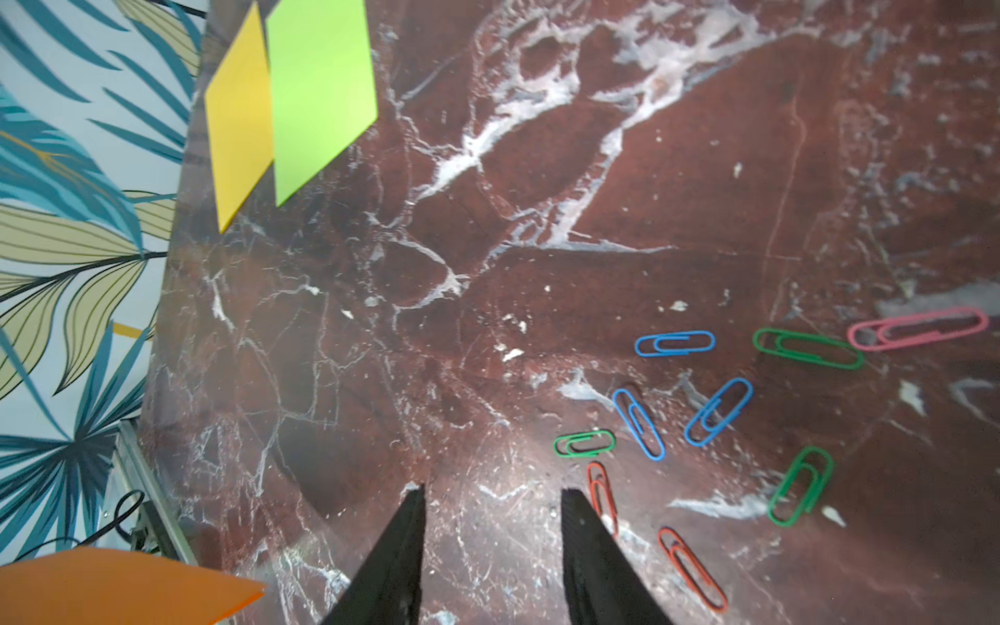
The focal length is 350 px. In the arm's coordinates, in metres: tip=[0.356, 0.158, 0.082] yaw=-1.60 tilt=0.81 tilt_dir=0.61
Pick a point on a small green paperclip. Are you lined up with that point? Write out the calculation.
Small green paperclip: at (800, 465)
Spot straight below the gripper: (580, 453)
Gap right in the picture: about 0.075 m
Gap up in the picture: about 0.006 m (measured in the arm's xy plane; from this camera angle, the point appears below the landing spot)
Picture right, in the arm's axes = (cos(yaw), sin(yaw)) = (cos(-1.60), sin(-1.60)) = (-0.029, -1.000)
Picture up, in the arm's axes = (-sin(yaw), cos(yaw)) = (1.000, -0.029)
Move = gap right * picture right + gap up * picture up = 0.075 * (-0.029, -1.000) + 0.006 * (1.000, -0.029) = (0.004, -0.075) m
Target = tip + move = (0.356, 0.158) + (0.004, -0.075) = (0.360, 0.083) m
Distance to move = sqrt(0.004^2 + (-0.075)^2) = 0.075 m
Lined up (within 0.02 m)? 0.075 >= 0.02, so no
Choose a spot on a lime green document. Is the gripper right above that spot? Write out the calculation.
Lime green document: at (324, 107)
Spot straight below the gripper: (580, 453)
Gap right in the picture: about -0.213 m
Gap up in the picture: about 0.240 m
Picture right, in the arm's axes = (cos(yaw), sin(yaw)) = (cos(-1.60), sin(-1.60)) = (-0.029, -1.000)
Picture up, in the arm's axes = (-sin(yaw), cos(yaw)) = (1.000, -0.029)
Move = gap right * picture right + gap up * picture up = -0.213 * (-0.029, -1.000) + 0.240 * (1.000, -0.029) = (0.246, 0.206) m
Target = tip + move = (0.356, 0.158) + (0.246, 0.206) = (0.602, 0.364) m
Distance to move = sqrt(0.246^2 + 0.206^2) = 0.321 m
Lined up (within 0.02 m)? 0.321 >= 0.02, so no
